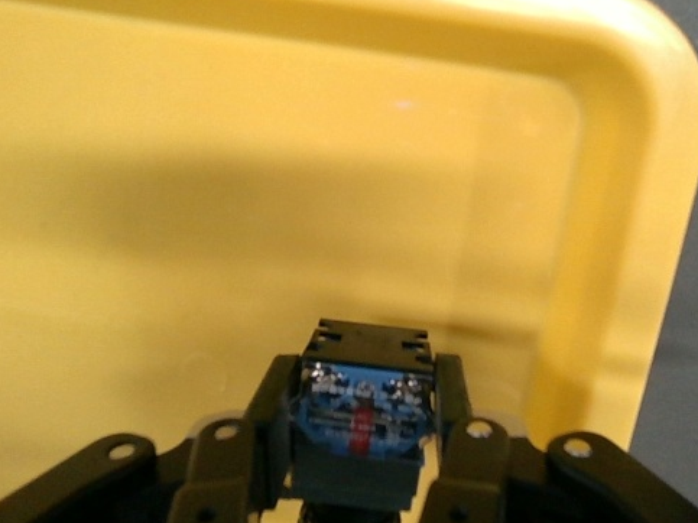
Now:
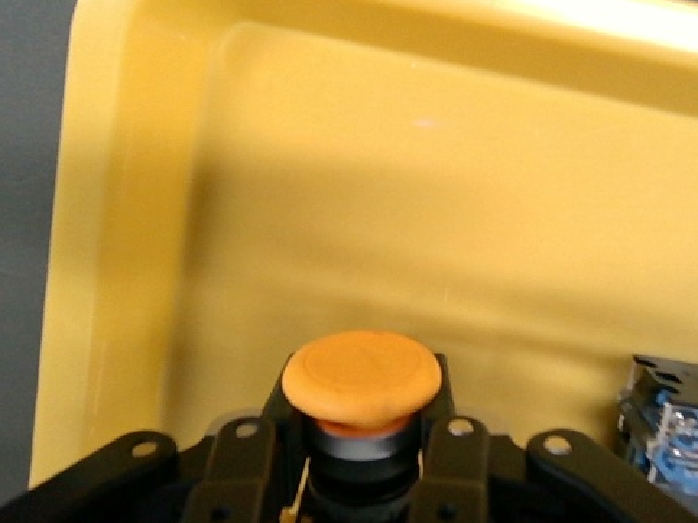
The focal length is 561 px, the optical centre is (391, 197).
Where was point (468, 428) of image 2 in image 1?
on the gripper
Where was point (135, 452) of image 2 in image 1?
on the gripper
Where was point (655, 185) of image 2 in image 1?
[314, 144]
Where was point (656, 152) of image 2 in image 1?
[310, 110]
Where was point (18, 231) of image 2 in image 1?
out of view
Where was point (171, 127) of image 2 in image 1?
out of view
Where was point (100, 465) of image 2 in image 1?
on the gripper
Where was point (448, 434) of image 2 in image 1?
on the gripper
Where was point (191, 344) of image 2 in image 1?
out of view
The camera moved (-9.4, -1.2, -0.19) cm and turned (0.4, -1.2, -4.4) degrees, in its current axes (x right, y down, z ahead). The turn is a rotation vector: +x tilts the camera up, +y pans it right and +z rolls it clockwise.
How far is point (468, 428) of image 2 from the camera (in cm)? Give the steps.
Match in image 1: it moves with the camera, so can't triangulate
Estimated depth ≈ 11.7 cm
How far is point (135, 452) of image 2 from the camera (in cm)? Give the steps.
Match in image 1: it moves with the camera, so can't triangulate
Estimated depth ≈ 10.7 cm
